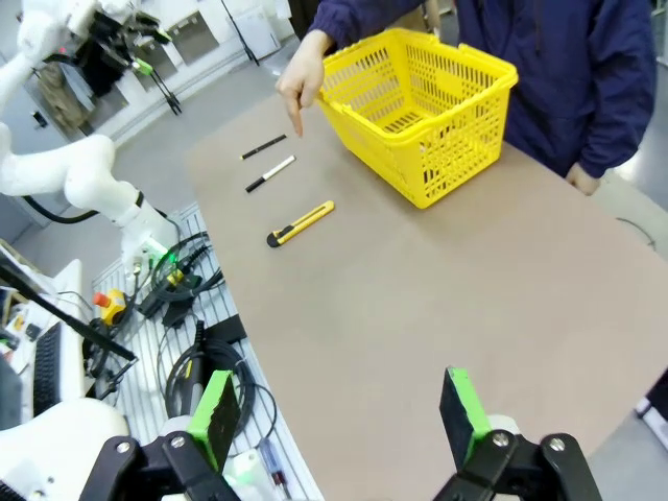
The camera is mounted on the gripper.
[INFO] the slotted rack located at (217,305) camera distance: 87.1 centimetres.
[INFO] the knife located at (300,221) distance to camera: 70.6 centimetres.
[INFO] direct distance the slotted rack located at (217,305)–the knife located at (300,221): 32.3 centimetres.
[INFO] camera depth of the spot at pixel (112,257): 256.2 centimetres.
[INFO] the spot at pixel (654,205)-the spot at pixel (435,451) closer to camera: The spot at pixel (435,451).
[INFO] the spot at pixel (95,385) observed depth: 86.4 centimetres.
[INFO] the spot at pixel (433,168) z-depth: 55.0 centimetres.
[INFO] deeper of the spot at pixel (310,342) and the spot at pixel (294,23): The spot at pixel (294,23).
